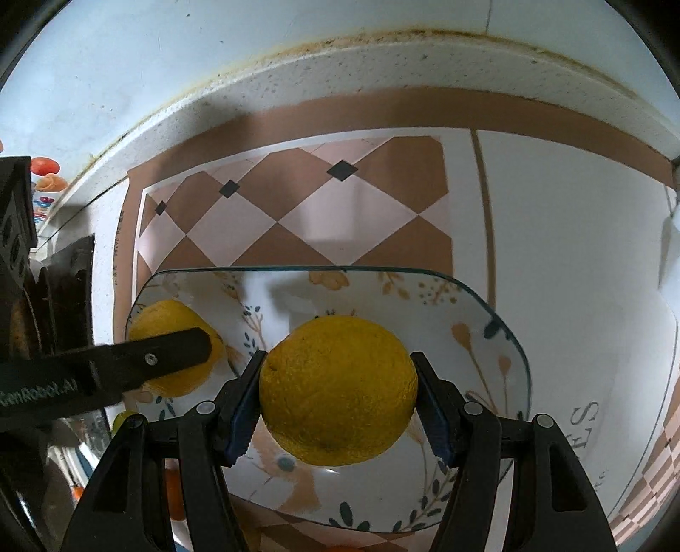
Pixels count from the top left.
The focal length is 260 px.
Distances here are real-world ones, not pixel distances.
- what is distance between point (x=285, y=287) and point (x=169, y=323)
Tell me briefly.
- The estimated distance from point (x=169, y=323) to point (x=285, y=287) is 6.7 centimeters.
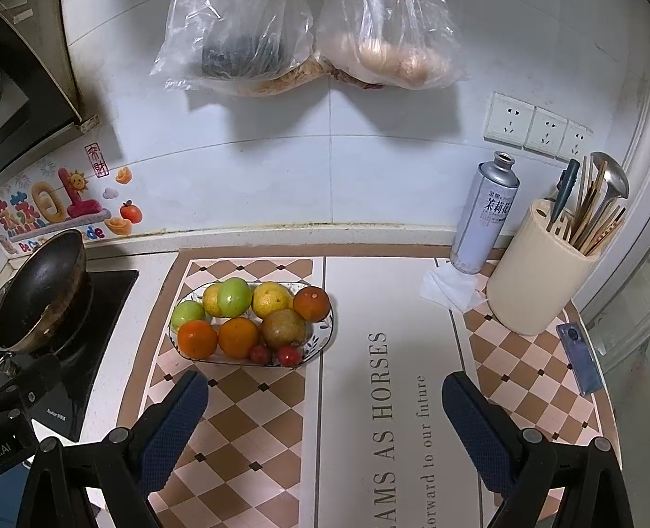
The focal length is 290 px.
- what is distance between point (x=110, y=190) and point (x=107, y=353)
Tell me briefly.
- The estimated distance from point (x=107, y=353) to point (x=110, y=190) is 34.8 centimeters.
